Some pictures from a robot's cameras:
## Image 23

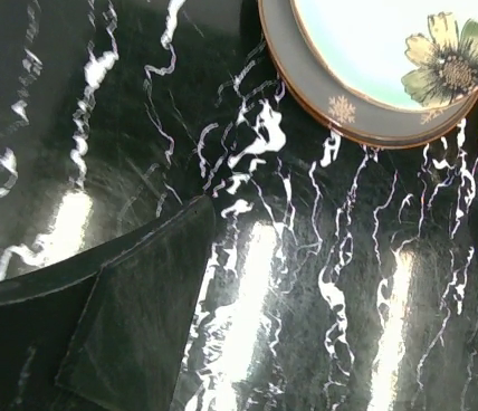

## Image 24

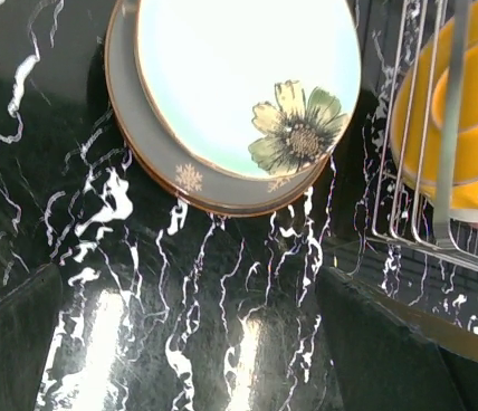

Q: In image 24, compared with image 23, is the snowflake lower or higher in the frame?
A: lower
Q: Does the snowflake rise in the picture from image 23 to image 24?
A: no
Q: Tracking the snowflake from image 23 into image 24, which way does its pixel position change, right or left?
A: left
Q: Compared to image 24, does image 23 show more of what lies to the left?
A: yes
